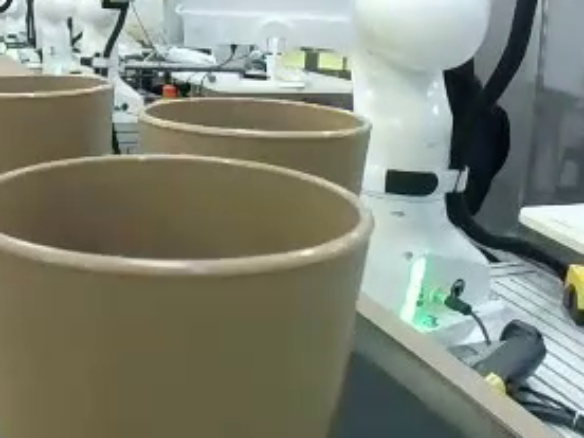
[request] Order pixel x=557, y=140 and pixel x=134, y=138 by distance to the camera: which is closest?
[1] pixel x=557, y=140
[2] pixel x=134, y=138
[reply] [2]
[request] How do pixel x=45, y=197 and pixel x=176, y=87 compare, which is closer to the camera?
[1] pixel x=176, y=87
[2] pixel x=45, y=197
[reply] [2]
[request] I'd like the distance from the camera to pixel x=219, y=183.
[1] 12.8 in
[2] 7.8 in
[reply] [2]
[request] How far into the scene is pixel x=70, y=432, counting from the camera?
[1] 11.4 in
[2] 2.4 in
[3] 24.9 in
[4] 5.3 in
[reply] [4]
[request] Measure the straight-line distance from pixel x=45, y=197 to pixel x=219, y=183.
[1] 0.5 in
[2] 0.9 in
[3] 1.8 in
[reply] [3]
